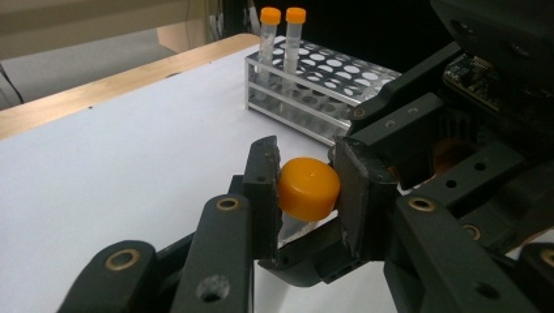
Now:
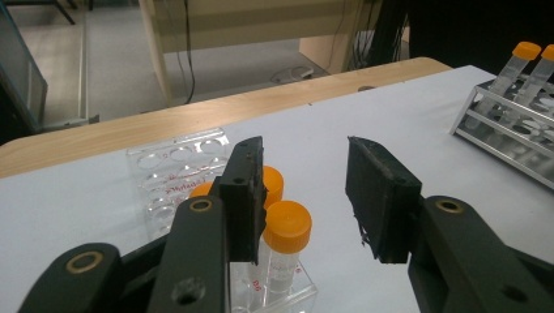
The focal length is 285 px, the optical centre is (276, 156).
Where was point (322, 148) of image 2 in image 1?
[93, 157]
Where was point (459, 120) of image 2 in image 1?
[247, 94]
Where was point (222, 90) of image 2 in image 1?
hidden
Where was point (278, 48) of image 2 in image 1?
[135, 44]
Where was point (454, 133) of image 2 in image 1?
[248, 108]
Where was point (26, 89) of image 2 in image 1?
out of view
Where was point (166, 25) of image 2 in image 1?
out of view
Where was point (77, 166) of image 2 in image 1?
out of view
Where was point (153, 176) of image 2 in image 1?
out of view
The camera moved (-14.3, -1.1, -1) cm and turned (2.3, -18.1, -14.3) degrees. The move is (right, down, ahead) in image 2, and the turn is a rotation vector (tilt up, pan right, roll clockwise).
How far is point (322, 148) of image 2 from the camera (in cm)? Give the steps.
Match in image 1: (93, 157)
Lens distortion: small
Without the rotation = (93, 157) rotated by (-2.3, 18.1, 14.3) degrees = (204, 139)
Disparity in x = 204 - 322 = -118 px
Pixels from centre = 204 - 276 = -72 px
Depth = (focal length * move right - pixels from centre * move ahead) / disparity = (285 * (-14.3) - (-72) * (-1)) / (-118) = (-4075.5 - 72) / (-118) = -4147.5 / (-118) = 35.1 cm
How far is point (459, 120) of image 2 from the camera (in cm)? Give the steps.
Match in image 1: (247, 94)
Lens distortion: small
Without the rotation = (247, 94) rotated by (-2.3, 18.1, 14.3) degrees = (352, 110)
Disparity in x = 352 - 459 = -107 px
Pixels from centre = 352 - 276 = 76 px
Depth = (focal length * move right - pixels from centre * move ahead) / disparity = (285 * (-14.3) - 76 * (-1)) / (-107) = (-4075.5 - (-76)) / (-107) = -3999.5 / (-107) = 37.4 cm
